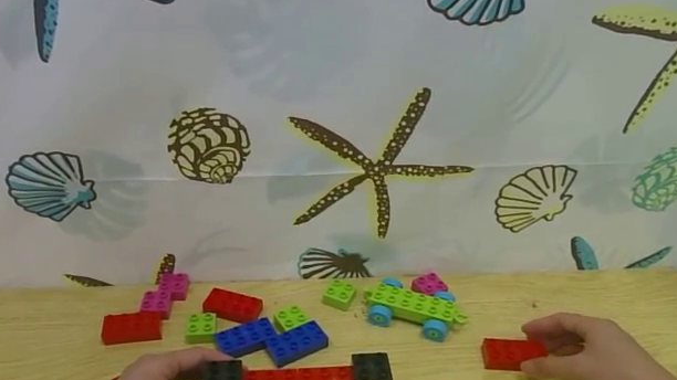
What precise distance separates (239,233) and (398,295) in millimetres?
202

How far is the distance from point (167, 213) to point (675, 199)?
0.586m

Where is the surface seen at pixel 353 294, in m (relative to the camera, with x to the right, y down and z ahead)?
(0.018, 0.140, 0.704)

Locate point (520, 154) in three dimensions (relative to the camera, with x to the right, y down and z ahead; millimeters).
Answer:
(192, -41, 636)

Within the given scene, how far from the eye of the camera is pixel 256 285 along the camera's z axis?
732 millimetres

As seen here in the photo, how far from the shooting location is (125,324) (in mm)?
650

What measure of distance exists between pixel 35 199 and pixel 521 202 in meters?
0.538

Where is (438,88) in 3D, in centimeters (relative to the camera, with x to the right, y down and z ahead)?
(9.6, -10.8, 57.2)

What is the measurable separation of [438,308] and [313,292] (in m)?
0.151

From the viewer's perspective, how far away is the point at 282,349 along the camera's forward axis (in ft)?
2.053

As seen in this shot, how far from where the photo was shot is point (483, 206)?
0.686m

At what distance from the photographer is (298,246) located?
70.1 centimetres

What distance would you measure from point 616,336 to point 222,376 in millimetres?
368

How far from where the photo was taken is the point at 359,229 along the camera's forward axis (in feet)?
2.247

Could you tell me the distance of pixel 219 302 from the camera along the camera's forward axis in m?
0.683

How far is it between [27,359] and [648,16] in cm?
73.2

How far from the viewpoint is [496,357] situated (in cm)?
64.1

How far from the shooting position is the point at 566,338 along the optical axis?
0.664 m
